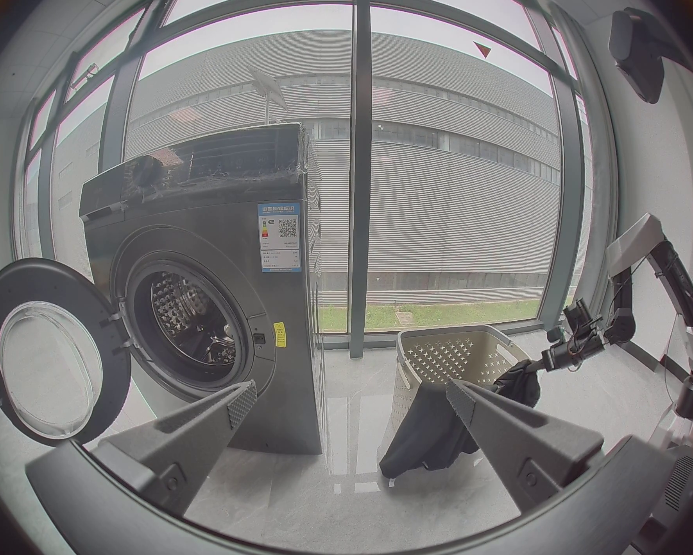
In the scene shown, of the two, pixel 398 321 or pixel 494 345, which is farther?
pixel 398 321

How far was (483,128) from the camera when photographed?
830 mm

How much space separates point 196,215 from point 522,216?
155.7 centimetres

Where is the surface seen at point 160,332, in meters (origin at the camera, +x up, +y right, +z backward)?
(-0.150, -0.514, -0.430)

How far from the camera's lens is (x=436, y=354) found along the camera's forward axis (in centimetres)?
65.0

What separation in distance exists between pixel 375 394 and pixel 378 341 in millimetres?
337

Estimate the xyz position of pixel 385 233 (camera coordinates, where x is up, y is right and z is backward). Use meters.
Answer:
(0.220, 0.194, -0.994)

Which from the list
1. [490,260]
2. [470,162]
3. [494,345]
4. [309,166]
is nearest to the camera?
[309,166]

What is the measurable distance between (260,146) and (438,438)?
0.70 m

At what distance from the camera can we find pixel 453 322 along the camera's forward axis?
1.18 meters

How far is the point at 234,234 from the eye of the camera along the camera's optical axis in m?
0.30

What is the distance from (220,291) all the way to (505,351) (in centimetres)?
81.1

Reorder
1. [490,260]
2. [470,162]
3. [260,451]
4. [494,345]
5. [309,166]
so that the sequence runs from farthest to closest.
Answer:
1. [490,260]
2. [470,162]
3. [494,345]
4. [260,451]
5. [309,166]

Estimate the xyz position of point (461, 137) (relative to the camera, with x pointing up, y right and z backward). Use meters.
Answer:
(0.738, 0.601, -0.853)

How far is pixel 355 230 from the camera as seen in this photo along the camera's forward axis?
0.83m

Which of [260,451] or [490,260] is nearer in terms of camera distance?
[260,451]

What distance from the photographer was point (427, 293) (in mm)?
1107

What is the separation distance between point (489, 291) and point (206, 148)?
147.3cm

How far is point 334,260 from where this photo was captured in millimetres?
990

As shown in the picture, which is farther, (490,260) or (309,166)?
(490,260)

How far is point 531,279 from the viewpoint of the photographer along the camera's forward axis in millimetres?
1137

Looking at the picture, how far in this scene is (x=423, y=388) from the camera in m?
0.39

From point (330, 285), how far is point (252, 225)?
2.419ft
